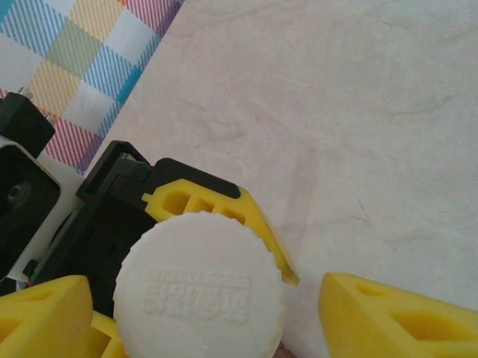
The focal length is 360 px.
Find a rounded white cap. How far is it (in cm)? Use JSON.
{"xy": [198, 296], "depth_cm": 8.2}
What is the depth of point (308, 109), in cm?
46.0
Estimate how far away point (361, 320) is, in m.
0.071
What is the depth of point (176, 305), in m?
0.082
